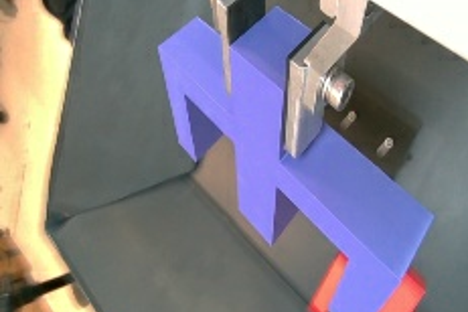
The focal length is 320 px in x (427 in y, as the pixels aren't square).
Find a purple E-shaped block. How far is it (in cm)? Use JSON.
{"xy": [381, 229], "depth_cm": 13.1}
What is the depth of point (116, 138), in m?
0.484
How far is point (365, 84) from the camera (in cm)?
39.1
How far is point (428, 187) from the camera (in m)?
0.365
